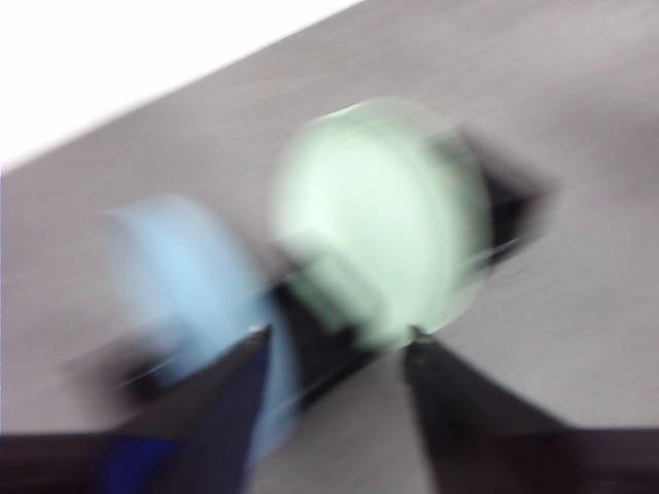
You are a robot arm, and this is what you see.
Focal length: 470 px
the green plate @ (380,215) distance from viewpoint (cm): 40
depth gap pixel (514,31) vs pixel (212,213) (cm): 17
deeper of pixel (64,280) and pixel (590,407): pixel (64,280)
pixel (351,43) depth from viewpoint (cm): 74
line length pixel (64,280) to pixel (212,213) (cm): 17
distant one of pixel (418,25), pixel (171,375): pixel (418,25)
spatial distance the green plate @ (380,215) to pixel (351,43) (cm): 45
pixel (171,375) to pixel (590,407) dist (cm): 35
